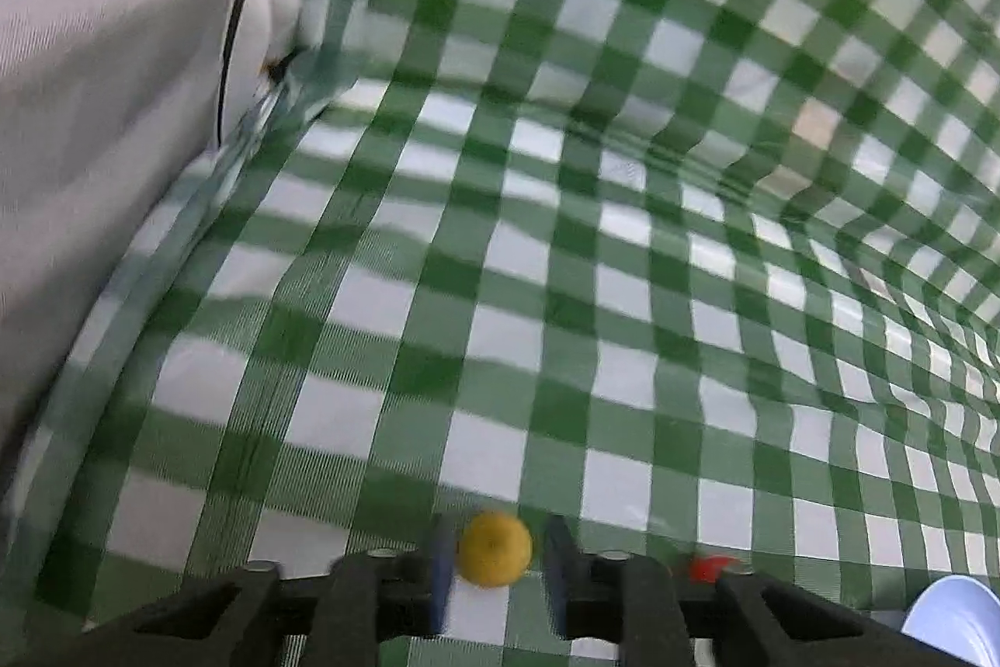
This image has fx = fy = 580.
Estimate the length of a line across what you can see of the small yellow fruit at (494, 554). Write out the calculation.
True size ≈ 2.8 cm
Edges: (494, 512), (494, 587)
Size in the image = 587 − 512 = 75 px
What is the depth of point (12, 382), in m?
0.14
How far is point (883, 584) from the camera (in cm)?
26.6
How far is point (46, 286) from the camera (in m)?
0.15
